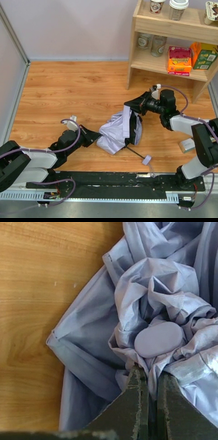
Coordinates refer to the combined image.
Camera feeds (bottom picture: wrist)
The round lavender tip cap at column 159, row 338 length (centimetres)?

2.3 centimetres

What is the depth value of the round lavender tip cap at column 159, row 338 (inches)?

5.6 inches

